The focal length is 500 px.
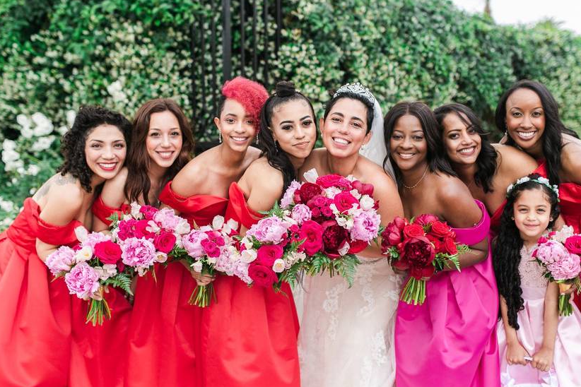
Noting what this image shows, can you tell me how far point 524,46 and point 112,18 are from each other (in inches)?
278

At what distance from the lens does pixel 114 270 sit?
269 centimetres

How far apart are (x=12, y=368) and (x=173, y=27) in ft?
12.9

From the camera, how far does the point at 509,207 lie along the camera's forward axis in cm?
303

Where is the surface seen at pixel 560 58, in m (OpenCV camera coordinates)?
(5.35, -2.68, 9.63)

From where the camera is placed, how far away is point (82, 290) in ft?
8.56

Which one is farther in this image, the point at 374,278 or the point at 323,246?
the point at 374,278

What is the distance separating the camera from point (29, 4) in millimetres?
5787

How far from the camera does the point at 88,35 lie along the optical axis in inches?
216

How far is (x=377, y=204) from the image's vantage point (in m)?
2.68

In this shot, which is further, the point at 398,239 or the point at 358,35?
the point at 358,35

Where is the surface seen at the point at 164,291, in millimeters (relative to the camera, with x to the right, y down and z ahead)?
(-766, 596, 3040)

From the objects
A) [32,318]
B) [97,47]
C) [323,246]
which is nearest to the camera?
[323,246]

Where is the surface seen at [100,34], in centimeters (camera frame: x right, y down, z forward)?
(-201, -169, 535)

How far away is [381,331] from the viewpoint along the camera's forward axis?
304 cm

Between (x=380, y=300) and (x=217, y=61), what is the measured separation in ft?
12.2

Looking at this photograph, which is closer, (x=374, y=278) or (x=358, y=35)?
(x=374, y=278)

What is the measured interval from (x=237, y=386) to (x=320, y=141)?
3.85 m

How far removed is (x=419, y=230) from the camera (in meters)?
2.53

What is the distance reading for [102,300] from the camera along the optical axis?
2.83 metres

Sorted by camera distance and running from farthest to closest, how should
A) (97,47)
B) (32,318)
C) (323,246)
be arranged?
(97,47) > (32,318) > (323,246)

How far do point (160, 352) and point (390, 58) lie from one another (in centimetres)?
487

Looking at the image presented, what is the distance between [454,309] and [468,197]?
26.7 inches
